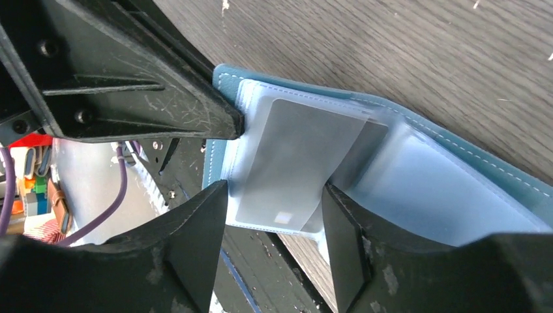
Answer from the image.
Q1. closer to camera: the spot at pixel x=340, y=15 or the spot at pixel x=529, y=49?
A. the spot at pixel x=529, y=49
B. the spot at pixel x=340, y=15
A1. A.

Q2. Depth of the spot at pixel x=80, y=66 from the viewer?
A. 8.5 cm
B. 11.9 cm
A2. B.

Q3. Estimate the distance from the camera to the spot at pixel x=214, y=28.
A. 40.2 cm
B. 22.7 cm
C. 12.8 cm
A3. B.

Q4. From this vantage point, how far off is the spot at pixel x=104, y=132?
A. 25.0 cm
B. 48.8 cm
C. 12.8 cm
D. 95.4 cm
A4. C.

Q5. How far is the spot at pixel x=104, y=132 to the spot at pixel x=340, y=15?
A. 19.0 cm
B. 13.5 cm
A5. B.

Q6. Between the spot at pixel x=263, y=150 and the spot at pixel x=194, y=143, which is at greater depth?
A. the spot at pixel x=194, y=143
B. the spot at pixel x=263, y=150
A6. A.

